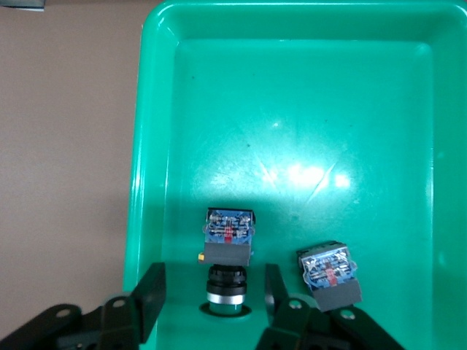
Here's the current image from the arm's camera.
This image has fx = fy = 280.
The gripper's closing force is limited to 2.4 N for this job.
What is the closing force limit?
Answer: 2.4 N
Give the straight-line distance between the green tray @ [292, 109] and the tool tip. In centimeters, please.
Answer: 14.4
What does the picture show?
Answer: A black two-fingered gripper is over a green tray holding two small grey parts with blue sides, one of them with a black and silver cylindrical end.
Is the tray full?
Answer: No, most of the tray is empty.
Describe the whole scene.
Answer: A shiny green tray sits on a plain brownish-grey surface, with bright light reflecting off its base. Two small grey parts with blue and red markings lie near the bottom of the view, one attached to a black cylinder with a silver ring. Black gripper fingers reach in from the lower edge.
